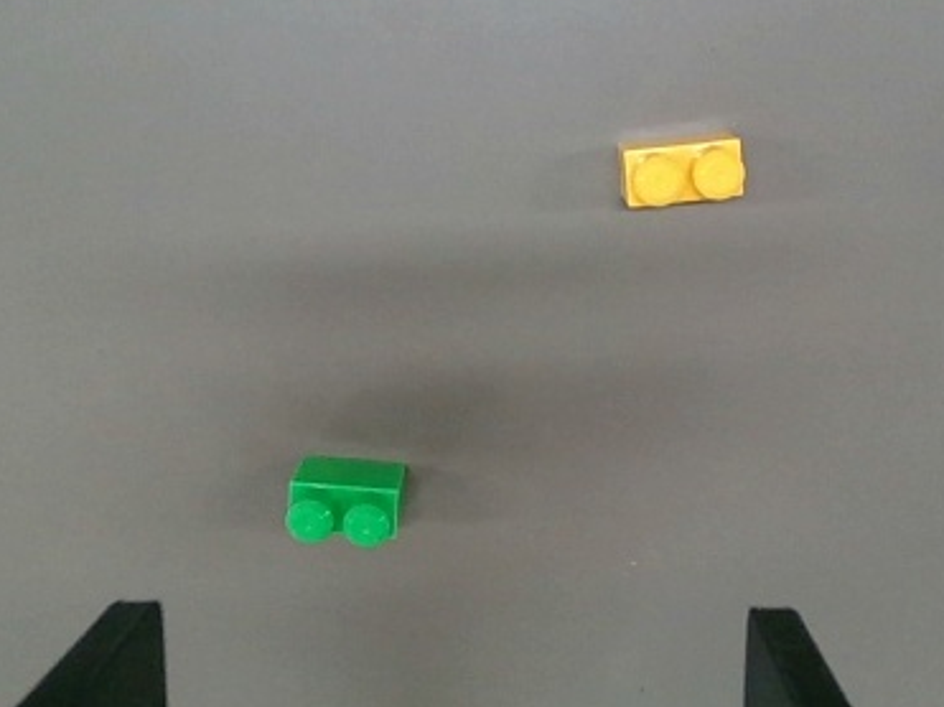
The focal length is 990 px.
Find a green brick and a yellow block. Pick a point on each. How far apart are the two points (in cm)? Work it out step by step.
Green brick: pixel (337, 497), depth ≈ 56.8 cm
Yellow block: pixel (698, 169), depth ≈ 51.9 cm
Offset across the image ≈ 27.2 cm
Depth offset = 56.8 - 51.9 = 4.9 cm
Total distance = √(offset across the image² + depth offset²) = √(27.2² + 4.9²) = 27.6 cm
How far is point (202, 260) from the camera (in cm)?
57.0
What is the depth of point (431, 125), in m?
0.555
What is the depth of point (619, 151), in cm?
55.9
